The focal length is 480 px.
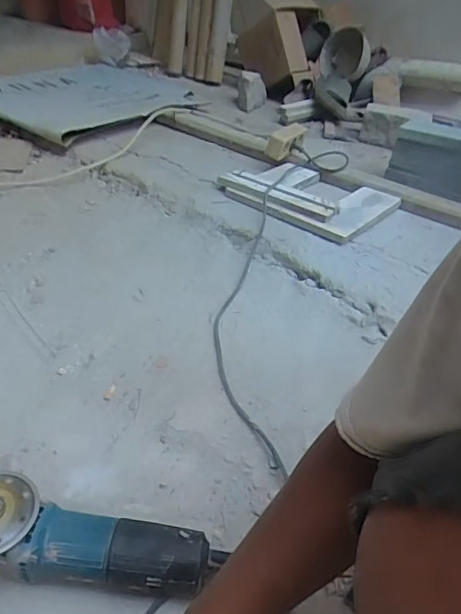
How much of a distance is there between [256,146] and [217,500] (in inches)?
40.37

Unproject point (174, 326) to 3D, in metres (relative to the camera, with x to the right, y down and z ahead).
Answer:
(-0.095, 0.034, 0.816)

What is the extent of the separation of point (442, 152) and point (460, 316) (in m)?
0.965

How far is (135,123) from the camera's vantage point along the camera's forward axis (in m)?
1.384

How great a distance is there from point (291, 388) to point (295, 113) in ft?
3.561

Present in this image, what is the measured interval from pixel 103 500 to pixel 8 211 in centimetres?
78.0

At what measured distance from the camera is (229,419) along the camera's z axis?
682mm

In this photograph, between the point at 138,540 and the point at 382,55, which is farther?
the point at 382,55

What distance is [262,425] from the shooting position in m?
0.671

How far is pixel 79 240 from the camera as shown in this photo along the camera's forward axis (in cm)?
100.1

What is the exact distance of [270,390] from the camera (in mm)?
716

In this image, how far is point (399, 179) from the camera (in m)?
1.095

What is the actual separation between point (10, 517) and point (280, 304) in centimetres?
53.3

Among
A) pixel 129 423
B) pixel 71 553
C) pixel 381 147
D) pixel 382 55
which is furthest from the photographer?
pixel 382 55

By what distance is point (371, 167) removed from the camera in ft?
4.275

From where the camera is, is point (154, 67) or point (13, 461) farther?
point (154, 67)

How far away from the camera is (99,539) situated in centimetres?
48.7

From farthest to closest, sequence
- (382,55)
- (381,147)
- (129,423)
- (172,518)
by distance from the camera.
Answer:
(382,55) > (381,147) > (129,423) > (172,518)

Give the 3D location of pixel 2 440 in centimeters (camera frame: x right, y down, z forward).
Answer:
(-30.3, 17.7, 63.7)

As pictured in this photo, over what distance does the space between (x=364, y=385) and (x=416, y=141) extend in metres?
0.936

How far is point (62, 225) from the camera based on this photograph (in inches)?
41.17

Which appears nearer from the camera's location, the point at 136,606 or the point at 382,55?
the point at 136,606

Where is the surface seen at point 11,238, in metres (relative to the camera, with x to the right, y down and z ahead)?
(-0.464, -0.146, 1.016)
